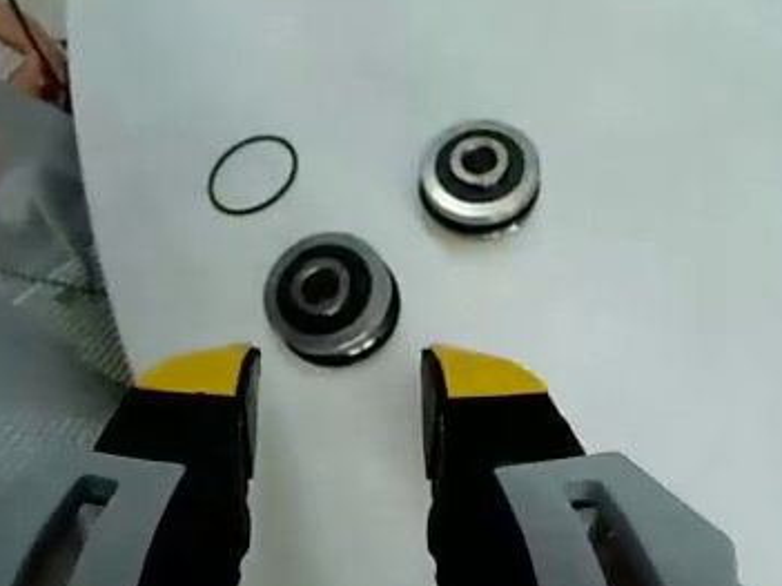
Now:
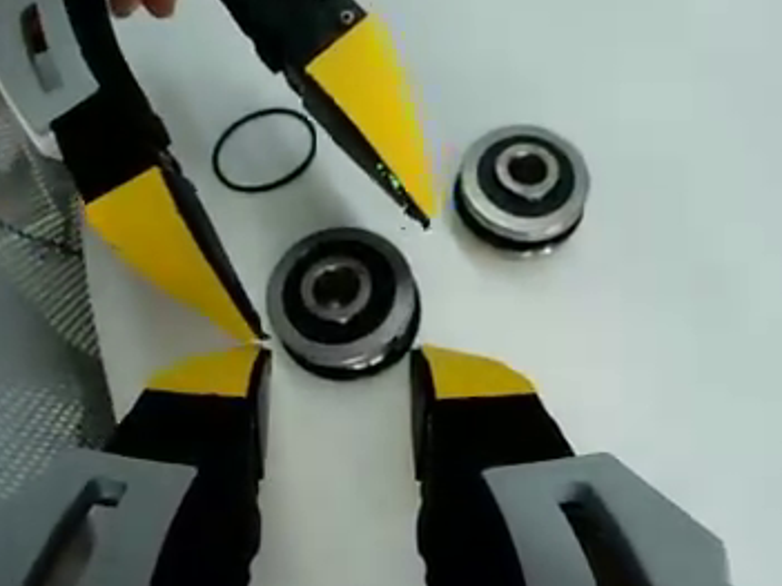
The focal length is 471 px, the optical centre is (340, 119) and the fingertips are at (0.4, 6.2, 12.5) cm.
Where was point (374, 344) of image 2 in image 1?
[360, 331]
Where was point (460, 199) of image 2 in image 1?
[423, 195]
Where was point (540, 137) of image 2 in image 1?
[489, 128]
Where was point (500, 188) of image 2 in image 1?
[455, 180]
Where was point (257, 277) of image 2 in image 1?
[254, 286]
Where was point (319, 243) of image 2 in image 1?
[303, 250]
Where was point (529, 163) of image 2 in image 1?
[480, 155]
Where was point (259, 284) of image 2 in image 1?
[257, 291]
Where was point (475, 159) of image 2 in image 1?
[433, 157]
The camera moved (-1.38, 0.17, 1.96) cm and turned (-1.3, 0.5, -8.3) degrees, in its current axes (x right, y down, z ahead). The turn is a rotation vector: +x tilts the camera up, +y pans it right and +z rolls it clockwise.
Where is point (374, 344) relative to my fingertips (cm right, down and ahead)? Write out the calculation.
Same point in image 1: (360, 331)
Lens distortion: too large to triangulate
Depth by eye ≈ 11.1 cm
Right of the camera ≈ 0.9 cm
Down from the camera ≈ 5.8 cm
From the fingertips = (right, down, depth) − fingertips = (0.9, 5.8, 11.1) − (0.4, 6.2, 12.5) = (0.5, -0.4, -1.4) cm
Is that point where the fingertips would close? yes
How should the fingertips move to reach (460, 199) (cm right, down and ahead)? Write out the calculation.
Same point in image 1: (423, 195)
Lens distortion: small
Without the rotation = (423, 195) rotated by (1.3, -0.5, 8.3) degrees = (407, 195)
Parallax in x = 407 − 460 = -53 px
Pixels from centre = 407 − 340 = 67 px
Depth = (focal length × move right − pixels from centre × move ahead) ÷ parallax = (471 × (-1.38) − 67 × 1.96) ÷ (-53) = (-649.98 − 131.32) ÷ (-53) = -781.3 ÷ (-53) = 14.7 cm
Right of the camera ≈ 3.9 cm
Down from the camera ≈ 2.6 cm
From the fingertips = (right, down, depth) − fingertips = (3.9, 2.6, 14.7) − (0.4, 6.2, 12.5) = (3.5, -3.6, 2.2) cm
Is that point where the fingertips would close? no
